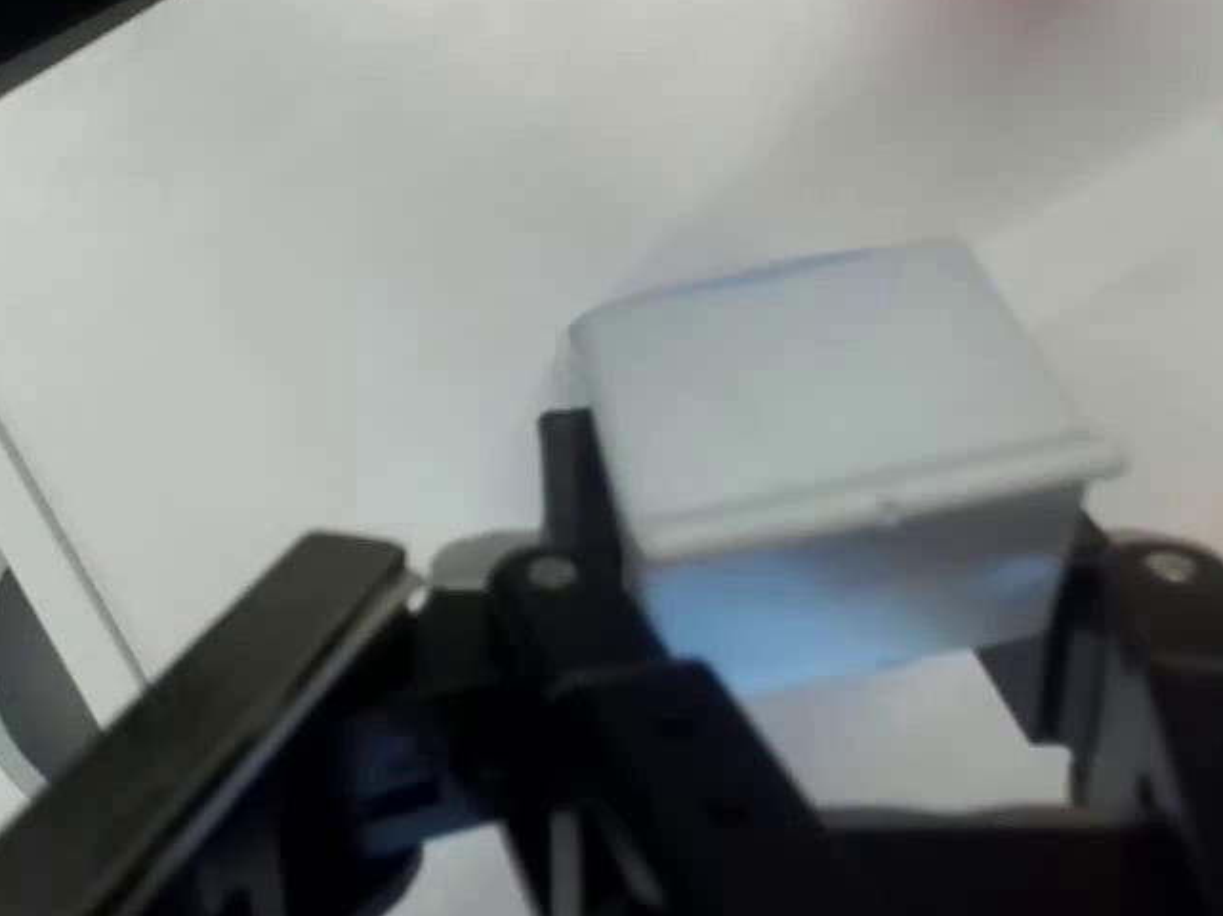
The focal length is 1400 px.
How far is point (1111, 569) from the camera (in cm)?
12.9
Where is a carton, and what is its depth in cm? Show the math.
Pixel: (846, 415)
Endpoints: (617, 514), (1079, 410)
Size in the image = √((1079 - 617)² + (514 - 410)²) = 474 px
Real size ≈ 4.5 cm
Depth = focal length × real size / size in the image = 1400 × 4.5 / 474 = 13.3 cm
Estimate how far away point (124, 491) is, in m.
0.222
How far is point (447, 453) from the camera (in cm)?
22.0
